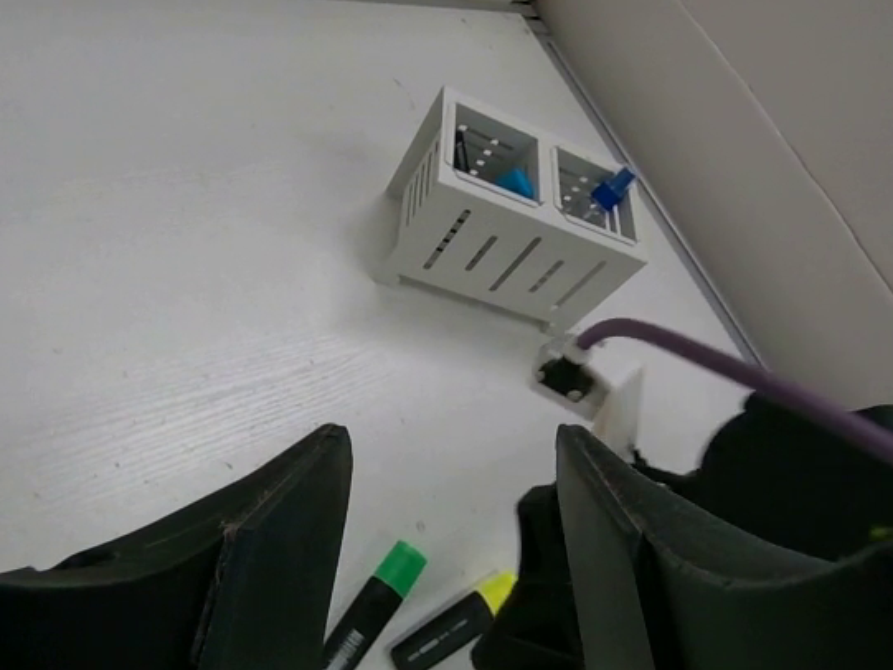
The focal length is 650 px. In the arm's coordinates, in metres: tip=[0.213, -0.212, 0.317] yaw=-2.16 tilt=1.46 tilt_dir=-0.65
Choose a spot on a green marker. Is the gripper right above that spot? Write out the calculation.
Green marker: at (390, 586)
Spot straight below the gripper: (233, 636)
Error right in the picture ≈ 0.091 m
Error up in the picture ≈ 0.035 m
Picture right, in the arm's axes = (cos(yaw), sin(yaw)) = (cos(-2.16), sin(-2.16)) = (-0.556, -0.831)
Picture up, in the arm's axes = (-sin(yaw), cos(yaw)) = (0.831, -0.556)
Move = error right × picture right + error up × picture up = 0.091 × (-0.556, -0.831) + 0.035 × (0.831, -0.556) = (-0.022, -0.095) m
New position = tip + move = (0.213, -0.212) + (-0.022, -0.095) = (0.191, -0.307) m
Length of the move = √((-0.022)² + (-0.095)²) = 0.098 m
Lined up (within 0.02 m)? 0.098 ≥ 0.02, so no
